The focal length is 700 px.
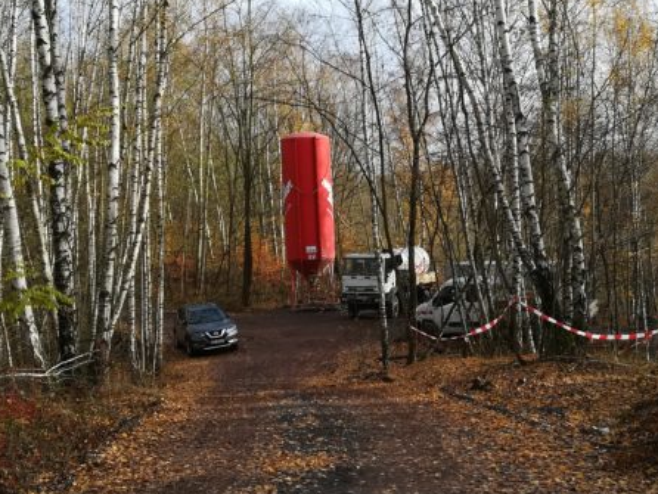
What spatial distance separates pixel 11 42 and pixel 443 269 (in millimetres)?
23393

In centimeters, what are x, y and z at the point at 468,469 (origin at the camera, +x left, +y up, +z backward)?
(-120, -191, -616)

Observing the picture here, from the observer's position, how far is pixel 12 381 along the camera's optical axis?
7786 millimetres

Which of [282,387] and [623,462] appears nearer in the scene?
[623,462]

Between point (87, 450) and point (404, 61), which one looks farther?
point (404, 61)

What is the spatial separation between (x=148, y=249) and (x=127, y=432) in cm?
611

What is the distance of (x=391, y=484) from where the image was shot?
581 centimetres

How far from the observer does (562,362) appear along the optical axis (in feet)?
33.3

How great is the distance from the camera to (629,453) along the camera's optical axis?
5933mm

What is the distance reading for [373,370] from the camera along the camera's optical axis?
1306cm

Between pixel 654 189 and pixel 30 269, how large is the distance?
24.9m

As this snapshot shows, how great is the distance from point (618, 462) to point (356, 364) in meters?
8.70

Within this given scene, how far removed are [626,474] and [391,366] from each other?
7860 mm

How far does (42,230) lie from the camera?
11241 mm

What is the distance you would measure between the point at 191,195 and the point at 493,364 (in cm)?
2352

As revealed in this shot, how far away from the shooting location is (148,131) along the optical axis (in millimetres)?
11426

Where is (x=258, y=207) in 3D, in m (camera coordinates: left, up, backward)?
(3.35, 1.95, -33.80)

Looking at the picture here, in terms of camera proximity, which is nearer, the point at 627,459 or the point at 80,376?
the point at 627,459

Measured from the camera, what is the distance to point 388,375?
12.1m

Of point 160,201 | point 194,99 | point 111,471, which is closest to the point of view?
point 111,471

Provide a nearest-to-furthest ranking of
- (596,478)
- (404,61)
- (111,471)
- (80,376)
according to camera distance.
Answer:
(596,478)
(111,471)
(80,376)
(404,61)

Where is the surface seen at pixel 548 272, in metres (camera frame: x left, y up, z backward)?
(-3.25, -0.36, -10.38)

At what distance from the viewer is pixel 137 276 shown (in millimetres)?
15533
